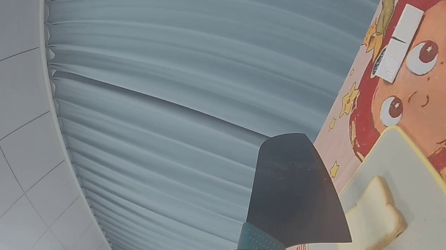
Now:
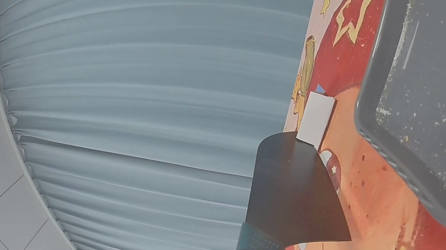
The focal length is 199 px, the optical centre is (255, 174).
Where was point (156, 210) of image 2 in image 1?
[179, 164]
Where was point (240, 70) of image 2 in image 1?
[297, 34]
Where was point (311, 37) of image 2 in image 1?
out of view
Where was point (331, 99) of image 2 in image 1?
[421, 13]
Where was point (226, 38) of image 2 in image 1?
[290, 2]
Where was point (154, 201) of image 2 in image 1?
[179, 153]
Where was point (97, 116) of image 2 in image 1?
[143, 57]
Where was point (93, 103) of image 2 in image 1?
[142, 43]
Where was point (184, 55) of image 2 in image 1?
[246, 11]
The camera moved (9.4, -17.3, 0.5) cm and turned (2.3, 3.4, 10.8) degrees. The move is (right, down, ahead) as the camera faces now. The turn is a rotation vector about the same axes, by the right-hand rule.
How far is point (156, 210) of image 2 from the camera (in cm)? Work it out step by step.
In image 1: (179, 164)
Lens distortion: too large to triangulate
Estimated depth ≈ 137.1 cm
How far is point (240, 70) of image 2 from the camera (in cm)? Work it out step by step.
In image 1: (297, 34)
Lens distortion: too large to triangulate
Estimated depth ≈ 83.3 cm
